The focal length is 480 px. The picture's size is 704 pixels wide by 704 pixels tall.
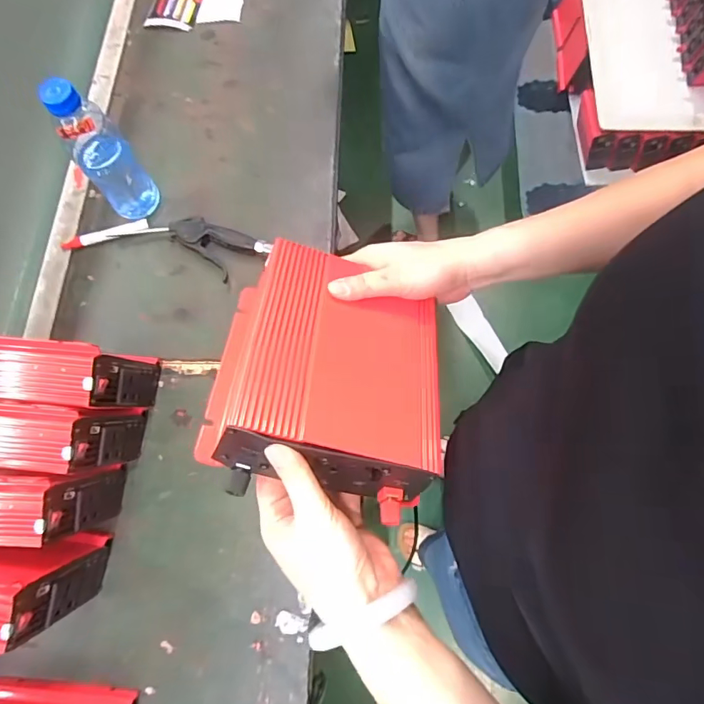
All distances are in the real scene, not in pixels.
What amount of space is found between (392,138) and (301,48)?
0.349m

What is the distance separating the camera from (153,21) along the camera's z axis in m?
0.819

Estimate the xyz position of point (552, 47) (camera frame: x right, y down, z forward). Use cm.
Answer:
(65.5, -99.5, 157.5)

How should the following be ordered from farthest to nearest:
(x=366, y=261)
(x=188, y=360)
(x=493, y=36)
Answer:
(x=493, y=36) > (x=188, y=360) > (x=366, y=261)

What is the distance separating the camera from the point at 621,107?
1.257m

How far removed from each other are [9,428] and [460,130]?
3.371ft

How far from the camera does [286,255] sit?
380 mm

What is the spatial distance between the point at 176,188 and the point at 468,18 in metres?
0.592

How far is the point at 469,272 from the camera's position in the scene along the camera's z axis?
38.1 centimetres

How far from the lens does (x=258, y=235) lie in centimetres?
69.4

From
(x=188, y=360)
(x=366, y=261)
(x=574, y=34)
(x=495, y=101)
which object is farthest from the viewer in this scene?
(x=574, y=34)

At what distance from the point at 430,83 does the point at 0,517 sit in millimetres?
1009

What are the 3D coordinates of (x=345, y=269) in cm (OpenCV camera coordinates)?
(-0.5, -6.6, 38.8)

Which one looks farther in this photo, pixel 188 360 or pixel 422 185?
pixel 422 185

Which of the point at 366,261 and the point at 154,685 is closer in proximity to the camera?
the point at 366,261

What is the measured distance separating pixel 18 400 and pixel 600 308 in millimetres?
532

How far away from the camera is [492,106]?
1.054 meters

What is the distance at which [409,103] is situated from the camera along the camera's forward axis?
103.0 centimetres

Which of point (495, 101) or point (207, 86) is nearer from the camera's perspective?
point (207, 86)

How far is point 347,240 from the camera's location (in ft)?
4.809

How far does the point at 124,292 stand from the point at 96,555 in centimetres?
34.4

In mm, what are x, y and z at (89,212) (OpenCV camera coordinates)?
(-389, -207, 715)

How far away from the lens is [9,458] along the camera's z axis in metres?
0.481
